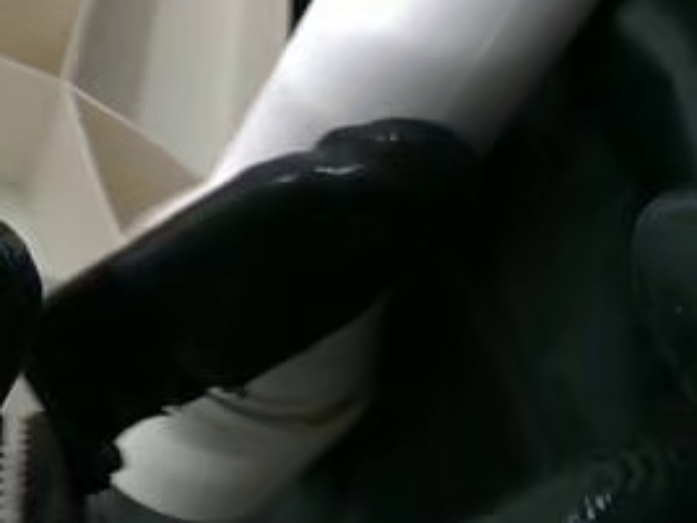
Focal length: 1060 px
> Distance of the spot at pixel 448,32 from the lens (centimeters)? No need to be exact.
13 cm
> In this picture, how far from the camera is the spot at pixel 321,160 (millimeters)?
127 mm
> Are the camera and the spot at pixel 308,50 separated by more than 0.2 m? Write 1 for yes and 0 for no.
0
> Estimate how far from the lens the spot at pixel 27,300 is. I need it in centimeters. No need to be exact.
10 cm
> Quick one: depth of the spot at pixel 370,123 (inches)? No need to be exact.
5 in
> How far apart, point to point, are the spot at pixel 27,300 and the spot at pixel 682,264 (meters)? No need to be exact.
0.06 m
